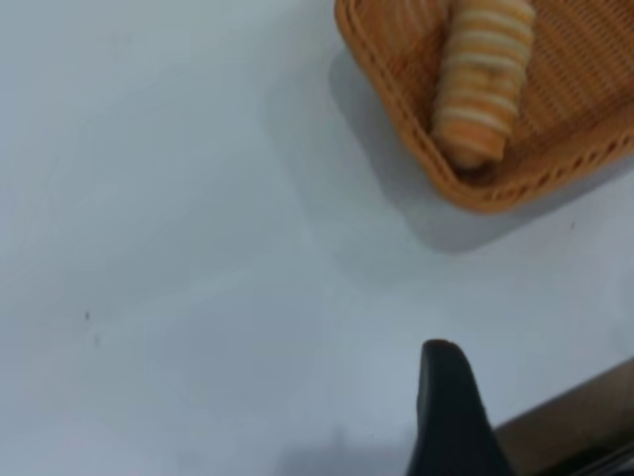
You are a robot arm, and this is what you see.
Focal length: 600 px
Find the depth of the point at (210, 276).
Approx. 0.435 m.

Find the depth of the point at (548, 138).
Approx. 0.455 m.

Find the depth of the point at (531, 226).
Approx. 0.445 m.

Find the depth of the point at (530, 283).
Approx. 0.430 m.

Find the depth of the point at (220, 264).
Approx. 0.438 m.

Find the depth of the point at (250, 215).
Approx. 0.452 m.

